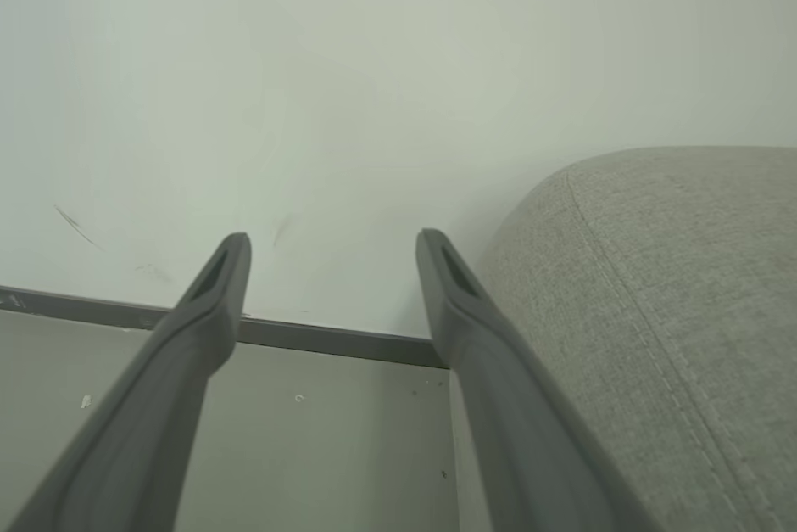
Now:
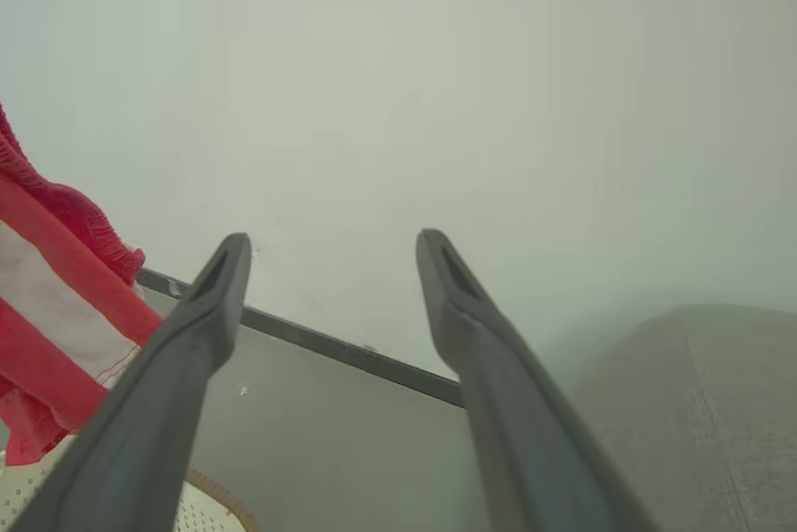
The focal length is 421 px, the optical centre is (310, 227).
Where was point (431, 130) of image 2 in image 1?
out of view
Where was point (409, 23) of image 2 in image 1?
out of view
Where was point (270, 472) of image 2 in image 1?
hidden
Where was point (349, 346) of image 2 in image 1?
hidden
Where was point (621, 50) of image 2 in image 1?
out of view
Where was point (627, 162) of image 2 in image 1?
out of view
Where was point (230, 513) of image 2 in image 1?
out of view
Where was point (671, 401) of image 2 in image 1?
[566, 275]
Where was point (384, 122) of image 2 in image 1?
out of view
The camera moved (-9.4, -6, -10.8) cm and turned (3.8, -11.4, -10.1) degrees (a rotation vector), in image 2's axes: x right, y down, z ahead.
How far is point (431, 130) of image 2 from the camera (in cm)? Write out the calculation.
Match in image 1: out of view, so can't triangulate
Depth ≈ 42.3 cm
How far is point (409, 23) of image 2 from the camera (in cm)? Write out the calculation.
Match in image 1: out of view, so can't triangulate
Depth ≈ 38.4 cm
